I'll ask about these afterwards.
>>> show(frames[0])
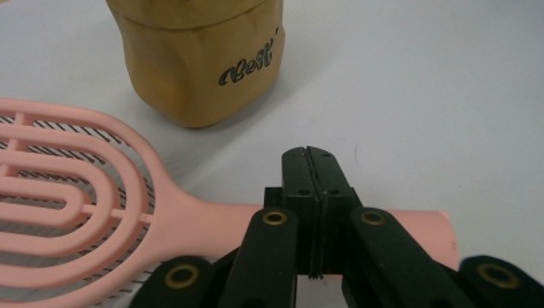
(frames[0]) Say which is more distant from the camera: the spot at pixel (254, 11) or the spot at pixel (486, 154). Of the spot at pixel (254, 11) and the spot at pixel (486, 154), the more remote from the camera is the spot at pixel (486, 154).
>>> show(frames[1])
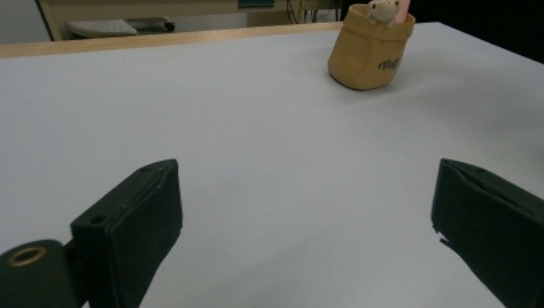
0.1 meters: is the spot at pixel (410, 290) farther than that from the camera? yes
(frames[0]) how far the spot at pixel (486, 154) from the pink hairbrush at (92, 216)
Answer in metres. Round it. The straight-line distance between the spot at pixel (486, 154) and the pink hairbrush at (92, 216) is 0.19 meters.
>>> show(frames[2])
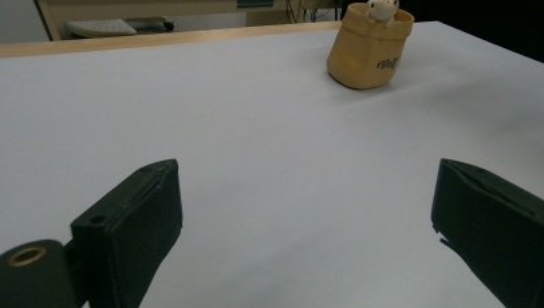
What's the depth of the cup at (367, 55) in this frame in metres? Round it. As far as I can tell, the cup at (367, 55) is 0.31 meters from the camera.
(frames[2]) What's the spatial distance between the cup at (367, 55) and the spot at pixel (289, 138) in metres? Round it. Going straight from the cup at (367, 55) to the spot at pixel (289, 138) covers 0.14 meters.
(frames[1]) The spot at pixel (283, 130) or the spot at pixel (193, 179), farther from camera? From the camera's viewpoint, the farther of the spot at pixel (283, 130) and the spot at pixel (193, 179) is the spot at pixel (283, 130).
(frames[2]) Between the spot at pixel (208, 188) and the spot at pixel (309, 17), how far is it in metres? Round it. The distance separating the spot at pixel (309, 17) and the spot at pixel (208, 188) is roughly 1.71 meters.
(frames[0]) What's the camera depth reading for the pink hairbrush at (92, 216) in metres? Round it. The distance between the camera and the pink hairbrush at (92, 216) comes out to 0.10 meters.
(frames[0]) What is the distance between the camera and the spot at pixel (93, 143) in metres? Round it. The spot at pixel (93, 143) sits 0.11 meters from the camera.
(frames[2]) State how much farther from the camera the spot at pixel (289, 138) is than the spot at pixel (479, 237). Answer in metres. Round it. The difference in camera distance, the spot at pixel (289, 138) minus the spot at pixel (479, 237), is 0.18 meters.
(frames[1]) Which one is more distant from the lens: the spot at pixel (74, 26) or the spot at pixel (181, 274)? Comparing how far the spot at pixel (74, 26) and the spot at pixel (181, 274) are from the camera, the farther is the spot at pixel (74, 26).
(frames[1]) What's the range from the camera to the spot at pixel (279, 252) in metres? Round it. The z-distance from the camera to the spot at pixel (279, 252) is 0.17 meters.
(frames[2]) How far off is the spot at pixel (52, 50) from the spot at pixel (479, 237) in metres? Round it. The direct distance between the spot at pixel (479, 237) and the spot at pixel (52, 50) works out to 0.47 meters.
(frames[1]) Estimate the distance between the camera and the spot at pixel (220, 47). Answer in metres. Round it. The distance between the camera and the spot at pixel (220, 47) comes out to 0.39 meters.
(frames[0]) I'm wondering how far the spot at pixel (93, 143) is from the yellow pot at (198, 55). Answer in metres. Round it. As the crow flies, the yellow pot at (198, 55) to the spot at pixel (93, 143) is 0.05 meters.
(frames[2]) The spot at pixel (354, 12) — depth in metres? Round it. The distance from the camera to the spot at pixel (354, 12) is 0.30 meters.
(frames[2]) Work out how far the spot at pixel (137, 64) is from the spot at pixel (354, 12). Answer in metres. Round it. Straight-line distance, the spot at pixel (137, 64) to the spot at pixel (354, 12): 0.24 meters.
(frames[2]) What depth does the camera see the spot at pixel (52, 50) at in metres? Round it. The camera depth at the spot at pixel (52, 50) is 0.37 meters.
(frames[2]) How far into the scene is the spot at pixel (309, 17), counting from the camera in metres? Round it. The depth of the spot at pixel (309, 17) is 1.69 meters.
